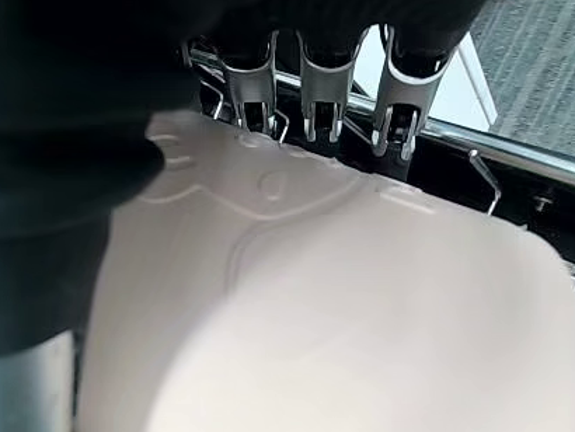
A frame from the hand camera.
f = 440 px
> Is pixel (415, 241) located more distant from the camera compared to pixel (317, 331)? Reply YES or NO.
YES
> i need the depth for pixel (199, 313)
8.5 centimetres
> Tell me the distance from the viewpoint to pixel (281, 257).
9.4 centimetres
